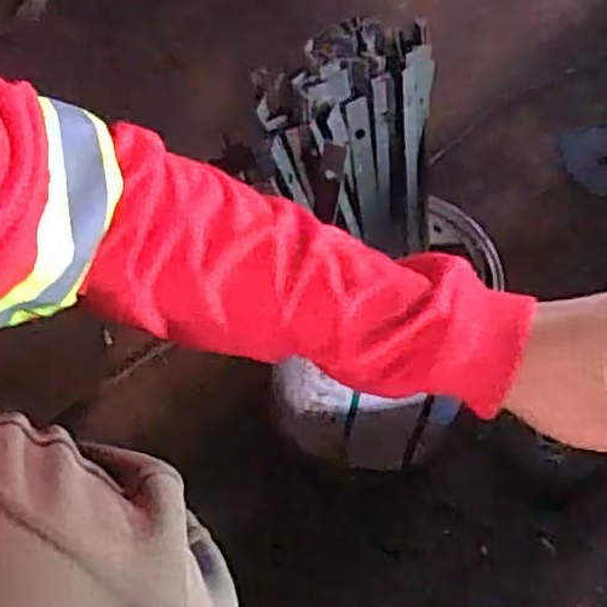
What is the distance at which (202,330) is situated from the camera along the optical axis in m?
0.38

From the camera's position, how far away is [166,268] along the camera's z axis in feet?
1.18

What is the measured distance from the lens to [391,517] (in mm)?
676

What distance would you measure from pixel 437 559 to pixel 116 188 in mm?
450

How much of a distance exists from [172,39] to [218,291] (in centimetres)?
69.0

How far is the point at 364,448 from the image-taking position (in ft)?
2.25

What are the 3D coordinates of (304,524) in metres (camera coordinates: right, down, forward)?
(0.000, 0.186, 0.679)

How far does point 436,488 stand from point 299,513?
11.7 cm

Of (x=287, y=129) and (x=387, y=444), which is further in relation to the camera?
(x=387, y=444)

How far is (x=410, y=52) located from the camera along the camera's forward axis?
1.637 feet

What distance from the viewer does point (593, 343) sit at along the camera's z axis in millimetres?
335

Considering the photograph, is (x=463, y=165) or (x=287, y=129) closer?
(x=287, y=129)

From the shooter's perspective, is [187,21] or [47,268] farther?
[187,21]

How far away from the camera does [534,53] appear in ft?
3.43

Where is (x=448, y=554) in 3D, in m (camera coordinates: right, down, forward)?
(0.118, 0.205, 0.667)

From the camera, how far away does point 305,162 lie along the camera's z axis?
1.624 ft

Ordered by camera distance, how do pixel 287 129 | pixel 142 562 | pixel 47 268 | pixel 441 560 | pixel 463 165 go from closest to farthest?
pixel 142 562 < pixel 47 268 < pixel 287 129 < pixel 441 560 < pixel 463 165

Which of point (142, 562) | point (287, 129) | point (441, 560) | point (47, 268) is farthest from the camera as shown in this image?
point (441, 560)

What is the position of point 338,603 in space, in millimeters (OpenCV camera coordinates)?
(27, 244, 657)

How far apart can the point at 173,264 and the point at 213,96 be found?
57.4 centimetres

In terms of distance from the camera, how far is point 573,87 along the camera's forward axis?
1.00 meters

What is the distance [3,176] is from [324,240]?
5.68 inches

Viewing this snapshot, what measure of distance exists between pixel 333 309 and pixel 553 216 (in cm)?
60.7
